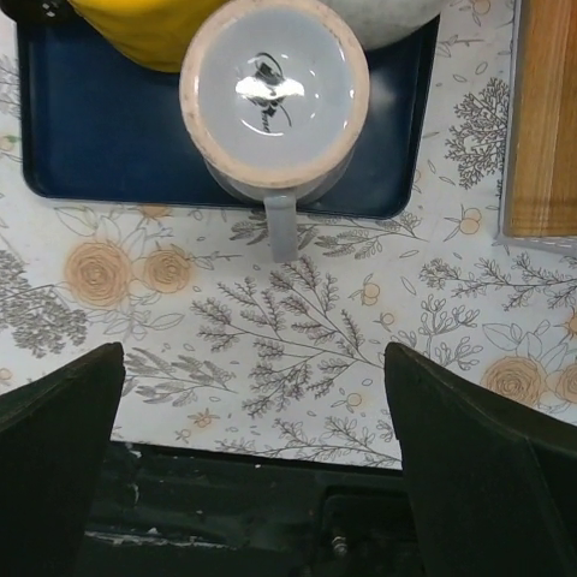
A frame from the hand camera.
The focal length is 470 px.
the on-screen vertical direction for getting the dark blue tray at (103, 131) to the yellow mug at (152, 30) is up
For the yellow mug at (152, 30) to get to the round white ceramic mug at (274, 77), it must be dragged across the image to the right.
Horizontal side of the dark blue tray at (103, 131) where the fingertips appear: right
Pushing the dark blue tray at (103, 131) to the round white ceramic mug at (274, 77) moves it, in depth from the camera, closer
